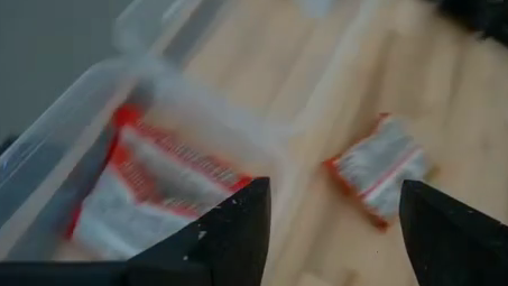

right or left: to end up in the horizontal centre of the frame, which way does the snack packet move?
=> left
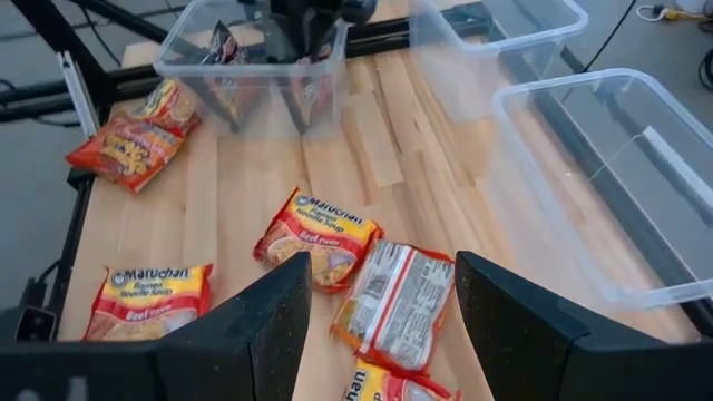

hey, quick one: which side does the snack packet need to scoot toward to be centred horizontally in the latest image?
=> right
